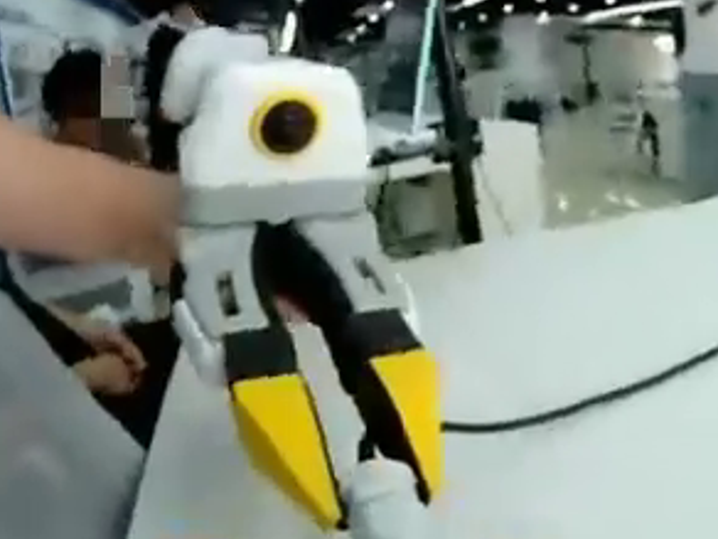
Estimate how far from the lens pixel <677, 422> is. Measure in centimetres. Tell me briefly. Pixel <677, 422> sits 26.1 cm from the camera.
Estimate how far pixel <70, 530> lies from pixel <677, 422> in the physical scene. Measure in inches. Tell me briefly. The distance separating pixel <677, 422> and pixel <70, 530> is roughly 14.6 in.
